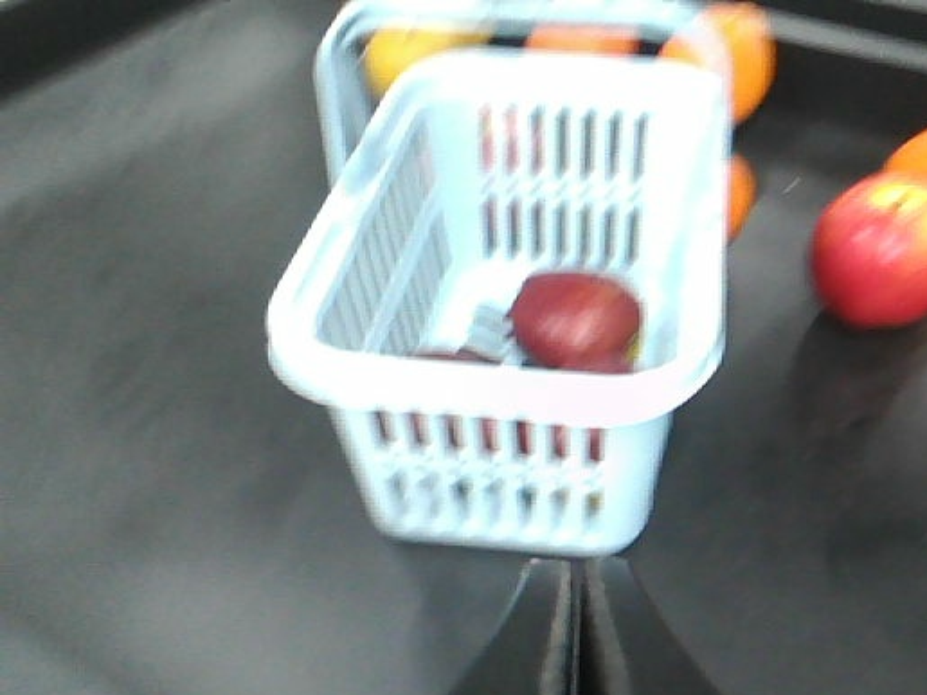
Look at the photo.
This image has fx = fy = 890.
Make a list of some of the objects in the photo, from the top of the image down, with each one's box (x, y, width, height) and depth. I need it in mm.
orange fruit: [659, 0, 117, 124], 736 mm
white plastic basket: [266, 49, 463, 507], 584 mm
red apple: [481, 108, 63, 65], 563 mm
orange fruit: [727, 153, 31, 88], 634 mm
red apple: [509, 270, 132, 101], 518 mm
red apple: [560, 344, 74, 31], 488 mm
red apple: [409, 348, 90, 104], 429 mm
red apple: [517, 355, 117, 108], 488 mm
dark red fruit: [517, 421, 86, 40], 421 mm

